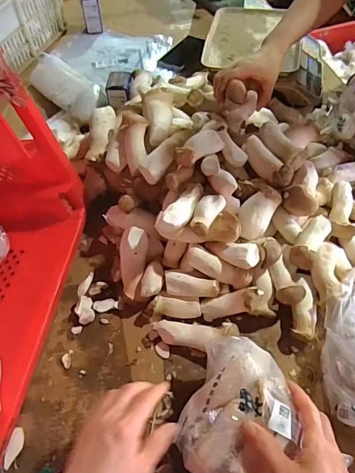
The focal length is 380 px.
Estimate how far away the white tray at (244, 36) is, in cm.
92.6
